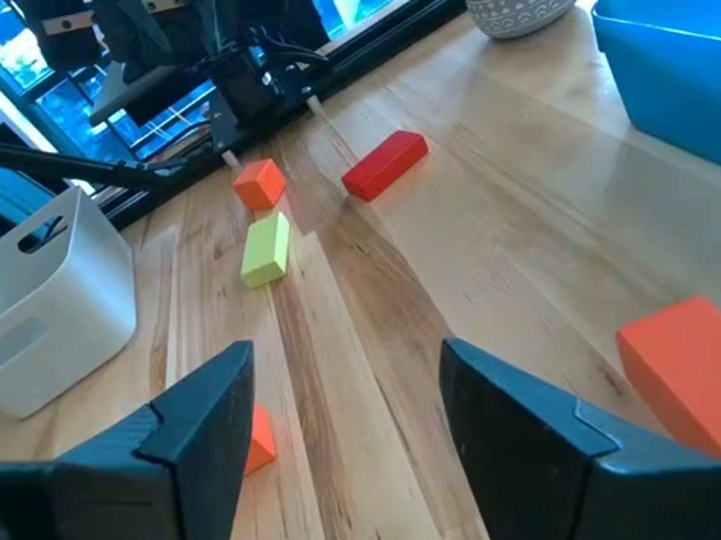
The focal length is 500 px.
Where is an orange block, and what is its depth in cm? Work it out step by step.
Location: (260, 181)
Opposite edges: (243, 202), (278, 168)
Size in pixels = sqrt((278 - 243)^2 + (202 - 168)^2) = 49 px
Actual size ≈ 4.2 cm
Distance = focal length * actual size / size in pixels = 500 * 4.2 / 49 = 42.9 cm
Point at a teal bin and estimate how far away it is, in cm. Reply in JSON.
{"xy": [694, 50], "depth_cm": 19.6}
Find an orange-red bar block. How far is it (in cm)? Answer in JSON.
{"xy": [263, 434], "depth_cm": 24.0}
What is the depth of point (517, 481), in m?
0.07
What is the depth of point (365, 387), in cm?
23.9
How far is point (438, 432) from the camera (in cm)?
20.4
